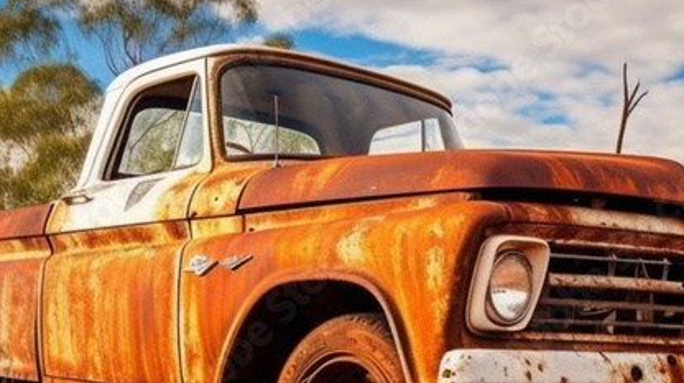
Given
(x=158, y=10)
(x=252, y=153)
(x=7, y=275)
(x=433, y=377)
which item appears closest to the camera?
(x=433, y=377)

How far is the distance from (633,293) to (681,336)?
0.97 ft

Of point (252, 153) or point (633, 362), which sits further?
point (252, 153)

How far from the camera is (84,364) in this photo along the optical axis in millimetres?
4968

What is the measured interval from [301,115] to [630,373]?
90.4 inches

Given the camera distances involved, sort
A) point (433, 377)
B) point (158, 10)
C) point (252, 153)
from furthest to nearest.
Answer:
point (158, 10), point (252, 153), point (433, 377)

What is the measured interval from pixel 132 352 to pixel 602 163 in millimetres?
2248

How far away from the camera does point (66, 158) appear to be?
77.2 ft

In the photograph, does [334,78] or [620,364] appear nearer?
[620,364]

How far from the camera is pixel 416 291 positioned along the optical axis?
3278 mm

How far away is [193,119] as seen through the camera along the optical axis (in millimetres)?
4965

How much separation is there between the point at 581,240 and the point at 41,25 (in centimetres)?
2481

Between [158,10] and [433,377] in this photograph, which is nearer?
[433,377]

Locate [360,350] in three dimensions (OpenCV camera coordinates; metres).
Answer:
(0.06, 0.54, 3.54)

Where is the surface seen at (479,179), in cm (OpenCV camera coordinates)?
(43, -4, 332)

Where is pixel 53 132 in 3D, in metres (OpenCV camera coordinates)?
(-6.85, -1.39, 25.94)

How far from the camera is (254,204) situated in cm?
416

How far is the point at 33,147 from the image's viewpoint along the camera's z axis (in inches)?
1020

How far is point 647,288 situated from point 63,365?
114 inches

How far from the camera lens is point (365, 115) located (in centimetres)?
524

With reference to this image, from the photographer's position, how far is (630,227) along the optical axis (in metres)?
3.44

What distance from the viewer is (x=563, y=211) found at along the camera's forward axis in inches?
131

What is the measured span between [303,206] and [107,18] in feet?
74.6
